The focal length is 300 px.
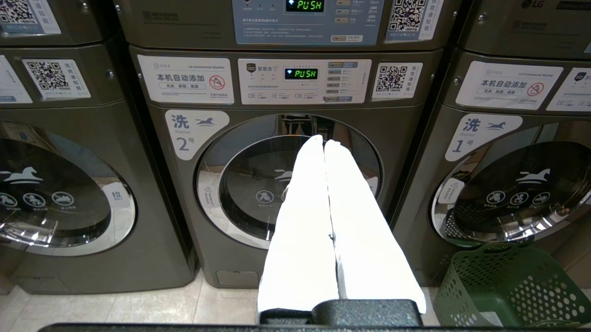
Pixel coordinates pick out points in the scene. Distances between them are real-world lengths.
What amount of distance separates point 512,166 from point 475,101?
0.28 meters

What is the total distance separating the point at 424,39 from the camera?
2.049 ft

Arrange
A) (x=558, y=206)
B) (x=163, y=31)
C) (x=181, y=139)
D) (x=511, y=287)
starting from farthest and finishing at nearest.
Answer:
(x=511, y=287)
(x=558, y=206)
(x=181, y=139)
(x=163, y=31)

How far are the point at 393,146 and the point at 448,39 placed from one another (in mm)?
282

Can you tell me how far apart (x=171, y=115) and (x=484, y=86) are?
0.72m

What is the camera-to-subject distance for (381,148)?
808 millimetres

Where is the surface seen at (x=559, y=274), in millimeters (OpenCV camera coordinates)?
(893, 359, 1009)

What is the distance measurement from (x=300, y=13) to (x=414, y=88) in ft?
1.05

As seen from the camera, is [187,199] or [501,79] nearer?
[501,79]

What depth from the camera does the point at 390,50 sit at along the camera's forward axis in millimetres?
632

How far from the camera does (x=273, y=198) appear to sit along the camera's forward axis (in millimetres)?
910

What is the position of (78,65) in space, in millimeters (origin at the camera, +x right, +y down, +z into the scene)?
(-452, -215, 620)

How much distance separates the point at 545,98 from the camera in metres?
0.69

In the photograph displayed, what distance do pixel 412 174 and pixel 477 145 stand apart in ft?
0.63

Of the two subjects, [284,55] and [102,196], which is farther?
[102,196]

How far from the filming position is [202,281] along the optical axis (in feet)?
4.14

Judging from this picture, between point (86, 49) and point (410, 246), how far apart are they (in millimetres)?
1097

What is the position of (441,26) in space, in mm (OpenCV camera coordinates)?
(298, -293, 612)

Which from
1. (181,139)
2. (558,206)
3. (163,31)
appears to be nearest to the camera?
(163,31)

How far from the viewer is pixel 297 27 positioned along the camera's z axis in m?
0.58

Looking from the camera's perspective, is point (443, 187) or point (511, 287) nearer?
point (443, 187)

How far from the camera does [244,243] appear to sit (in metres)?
1.03

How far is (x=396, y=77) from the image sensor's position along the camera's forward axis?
2.220 feet
